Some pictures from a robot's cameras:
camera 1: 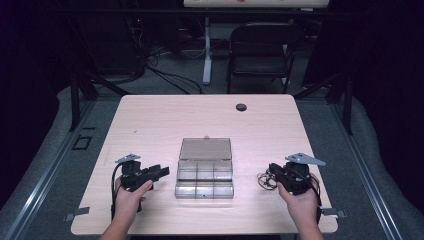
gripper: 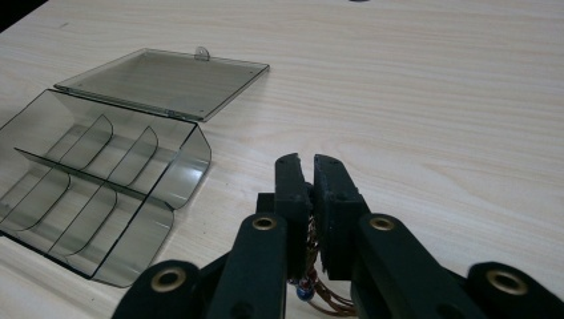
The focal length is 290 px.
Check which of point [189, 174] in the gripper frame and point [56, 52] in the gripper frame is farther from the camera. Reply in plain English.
Point [56, 52] in the gripper frame.
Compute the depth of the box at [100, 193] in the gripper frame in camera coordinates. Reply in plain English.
25.1cm or so.
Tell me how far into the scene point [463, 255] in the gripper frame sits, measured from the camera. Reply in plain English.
Roughly 18.2cm from the viewpoint.
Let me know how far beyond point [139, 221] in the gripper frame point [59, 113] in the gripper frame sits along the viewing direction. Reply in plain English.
10.7cm farther.
